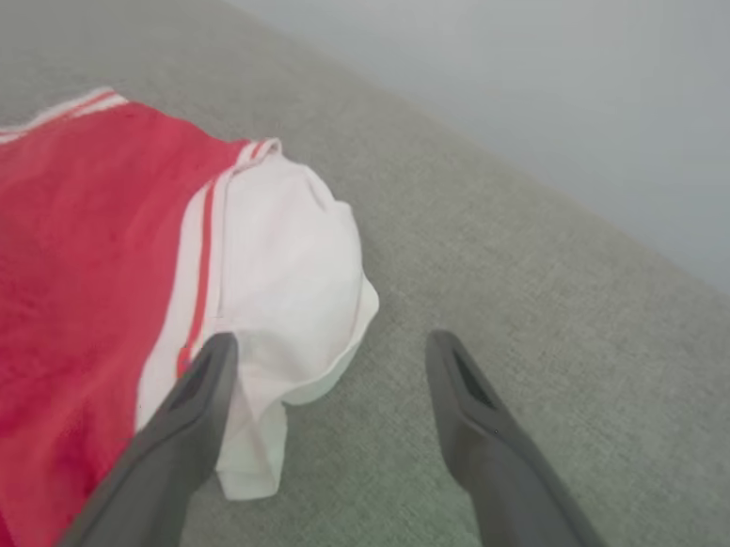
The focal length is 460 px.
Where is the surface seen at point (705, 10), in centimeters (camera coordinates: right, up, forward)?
(17.7, 13.7, 24.7)

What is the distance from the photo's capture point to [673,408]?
0.186 metres

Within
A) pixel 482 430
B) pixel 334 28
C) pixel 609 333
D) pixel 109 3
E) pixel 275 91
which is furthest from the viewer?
pixel 334 28

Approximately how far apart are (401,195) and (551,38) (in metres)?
0.166

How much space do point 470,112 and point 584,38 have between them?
3.86 inches

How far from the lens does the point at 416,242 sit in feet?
0.706

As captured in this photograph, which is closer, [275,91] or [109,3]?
[275,91]

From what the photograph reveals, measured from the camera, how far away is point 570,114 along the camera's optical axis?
0.326m

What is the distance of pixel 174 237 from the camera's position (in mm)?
184

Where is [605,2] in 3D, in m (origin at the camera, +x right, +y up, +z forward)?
(0.138, 0.156, 0.271)

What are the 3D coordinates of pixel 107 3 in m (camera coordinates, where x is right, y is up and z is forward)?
(-0.190, 0.201, 0.318)

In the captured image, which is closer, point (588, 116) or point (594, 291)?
point (594, 291)

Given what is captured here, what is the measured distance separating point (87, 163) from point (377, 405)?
17.6 centimetres

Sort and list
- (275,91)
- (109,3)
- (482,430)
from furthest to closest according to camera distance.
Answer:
1. (109,3)
2. (275,91)
3. (482,430)

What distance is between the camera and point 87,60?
27.5cm

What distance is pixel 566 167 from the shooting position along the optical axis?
35.3 cm

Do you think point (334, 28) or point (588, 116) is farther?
point (334, 28)

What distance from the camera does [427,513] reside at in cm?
15.3

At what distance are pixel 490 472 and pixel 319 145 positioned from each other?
0.657ft

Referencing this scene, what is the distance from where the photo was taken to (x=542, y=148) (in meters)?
0.355

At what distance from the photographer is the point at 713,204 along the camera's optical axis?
12.23 inches

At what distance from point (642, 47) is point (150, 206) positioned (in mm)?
286

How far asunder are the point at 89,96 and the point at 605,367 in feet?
0.951
